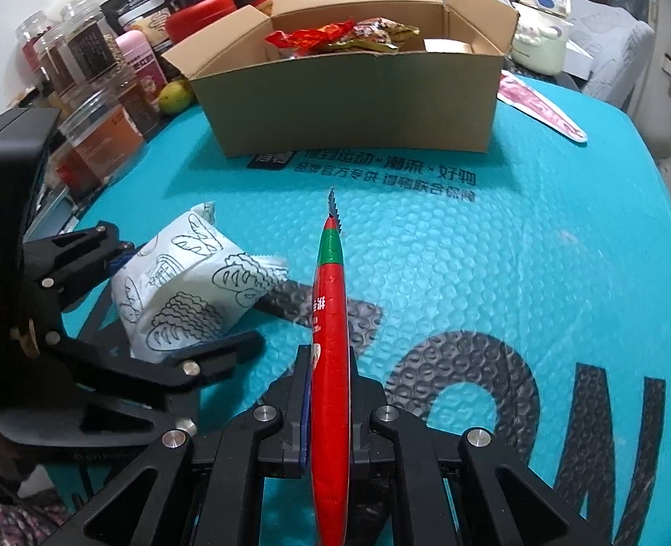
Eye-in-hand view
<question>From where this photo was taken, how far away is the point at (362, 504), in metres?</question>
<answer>0.102 m.</answer>
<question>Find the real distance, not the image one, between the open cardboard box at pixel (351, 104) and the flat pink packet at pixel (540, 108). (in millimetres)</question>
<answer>216 mm.</answer>
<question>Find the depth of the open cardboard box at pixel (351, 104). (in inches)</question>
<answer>7.4 in.</answer>
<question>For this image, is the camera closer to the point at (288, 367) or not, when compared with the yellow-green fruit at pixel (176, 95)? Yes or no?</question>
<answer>Yes.</answer>
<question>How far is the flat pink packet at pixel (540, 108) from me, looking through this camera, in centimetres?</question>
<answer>22.5 cm.</answer>
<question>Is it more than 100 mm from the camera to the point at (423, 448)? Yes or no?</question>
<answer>No.</answer>
